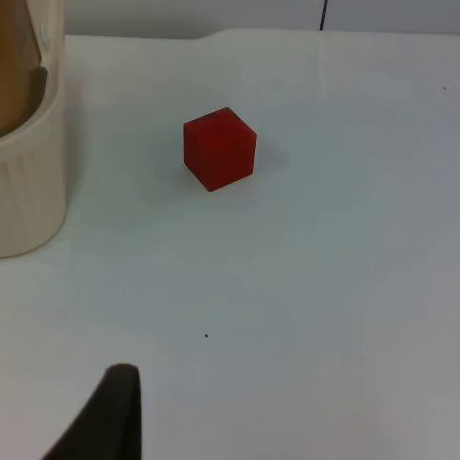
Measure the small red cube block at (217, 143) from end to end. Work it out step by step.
Real size ≈ 6.9 cm
Endpoints: (206, 114), (233, 182)
Apparent size = sqrt((233 - 206)^2 + (182 - 114)^2) = 73 px
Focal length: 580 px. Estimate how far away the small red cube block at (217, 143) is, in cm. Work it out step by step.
Depth = focal length * real size / apparent size = 580 * 6.9 / 73 = 54.8 cm
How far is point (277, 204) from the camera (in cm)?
53.7
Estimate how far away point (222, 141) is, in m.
0.522
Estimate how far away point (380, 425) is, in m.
0.396
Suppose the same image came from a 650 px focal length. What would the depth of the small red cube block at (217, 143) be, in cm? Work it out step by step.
Depth = focal length * real size / apparent size = 650 * 6.9 / 73 = 61.4 cm
